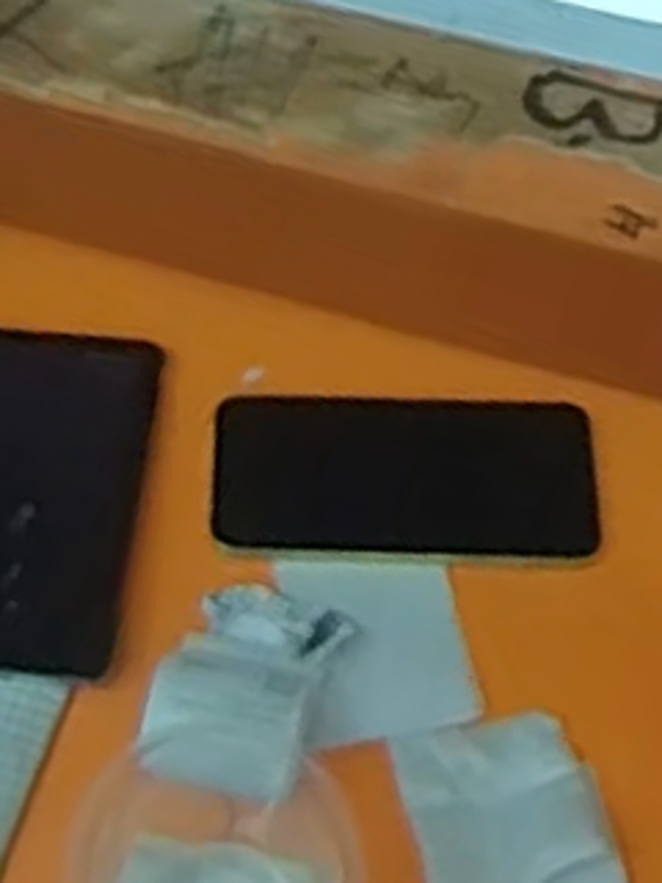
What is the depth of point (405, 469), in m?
0.667
